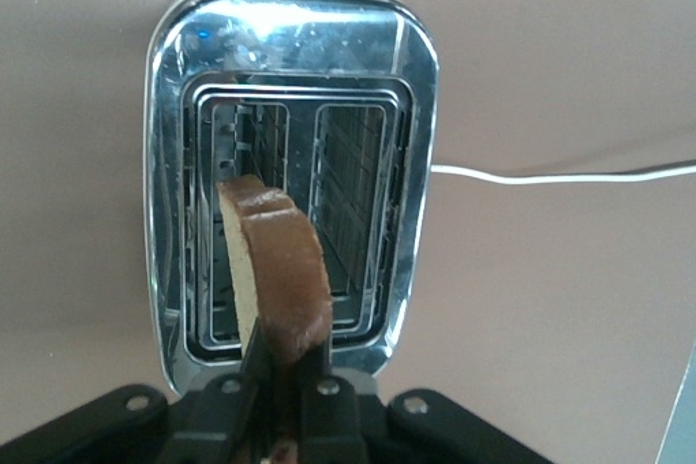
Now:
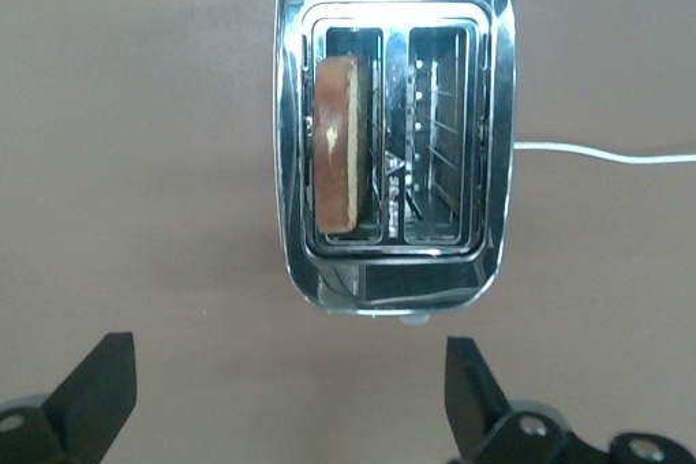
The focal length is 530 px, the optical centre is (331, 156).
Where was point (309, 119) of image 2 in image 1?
[191, 210]
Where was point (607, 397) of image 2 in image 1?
[463, 387]
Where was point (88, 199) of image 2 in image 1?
out of view
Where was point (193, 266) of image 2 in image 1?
[33, 307]
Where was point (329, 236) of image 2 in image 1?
[216, 337]
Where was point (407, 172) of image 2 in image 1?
hidden
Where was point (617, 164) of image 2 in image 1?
[493, 184]
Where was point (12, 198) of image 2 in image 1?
out of view
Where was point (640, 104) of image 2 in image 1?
[520, 127]
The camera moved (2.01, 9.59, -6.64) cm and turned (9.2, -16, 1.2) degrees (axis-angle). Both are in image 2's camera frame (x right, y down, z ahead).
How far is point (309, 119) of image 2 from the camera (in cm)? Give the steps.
Same point in image 1: (191, 210)
Lens distortion: small
With the camera's turn undone = (191, 210) rotated by (-9.2, 16, -1.2) degrees = (343, 297)
Shift in y = 297 - 119 = 178 px
Pixels from centre = 297 - 156 = 141 px
Depth = (focal length * move down - pixels from centre * move ahead) / shift = (530 * 9.59 - 141 * (-6.64)) / 178 = (5082.7 - (-936.24)) / 178 = 6018.94 / 178 = 33.8 cm
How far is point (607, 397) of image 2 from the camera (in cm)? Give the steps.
Same point in image 1: (463, 387)
Lens distortion: small
With the camera's turn undone = (463, 387) rotated by (-9.2, 16, -1.2) degrees = (668, 532)
Shift in y = 532 - 397 = 135 px
Pixels from centre = 532 - 156 = 376 px
Depth = (focal length * move down - pixels from centre * move ahead) / shift = (530 * 9.59 - 376 * (-6.64)) / 135 = (5082.7 - (-2496.64)) / 135 = 7579.34 / 135 = 56.1 cm
